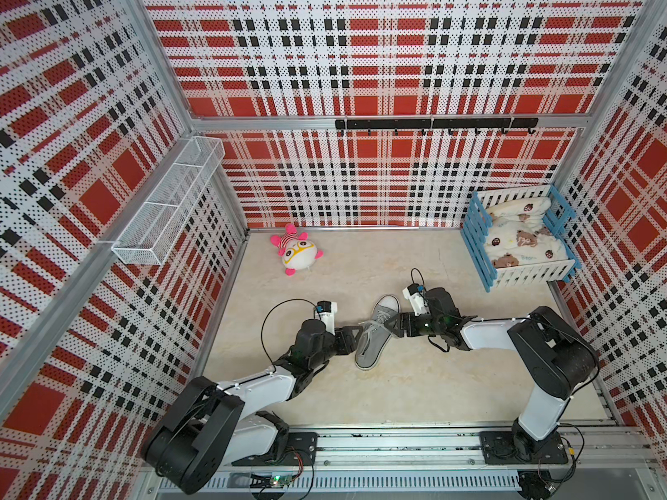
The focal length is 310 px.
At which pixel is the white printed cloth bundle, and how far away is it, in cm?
(517, 234), 106.3 cm
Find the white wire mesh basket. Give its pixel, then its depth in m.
(143, 242), 0.691 m
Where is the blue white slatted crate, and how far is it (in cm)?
(507, 278), 102.1 cm
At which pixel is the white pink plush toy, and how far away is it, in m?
(297, 251), 1.061 m
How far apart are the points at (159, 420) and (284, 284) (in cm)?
50.0
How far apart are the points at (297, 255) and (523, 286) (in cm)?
79.6
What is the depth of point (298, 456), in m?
0.73
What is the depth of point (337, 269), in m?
1.11
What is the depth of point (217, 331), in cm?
96.3
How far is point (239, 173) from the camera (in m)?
1.10
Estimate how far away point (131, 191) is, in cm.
71.1
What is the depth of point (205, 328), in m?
1.01
